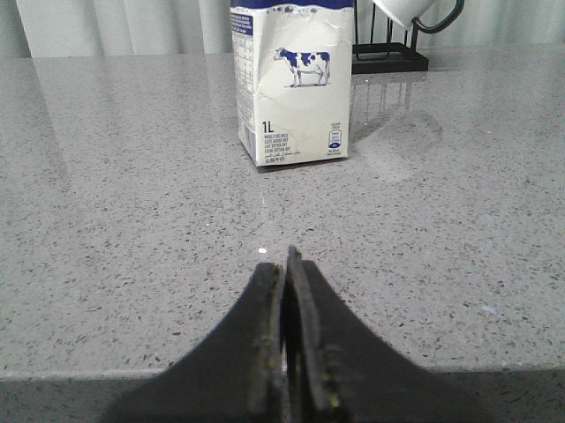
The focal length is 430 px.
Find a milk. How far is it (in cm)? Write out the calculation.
Position in the image: (291, 44)
Endpoints: (236, 82), (350, 82)
Size in pixels = 350 − 236 = 114 px
Physical size ≈ 8.4 cm
Distance = focal length × physical size ÷ size in pixels = 430 × 8.4 ÷ 114 = 31.7 cm
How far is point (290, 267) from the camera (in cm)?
11.7
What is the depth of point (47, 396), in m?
0.174
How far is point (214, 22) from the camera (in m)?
0.724
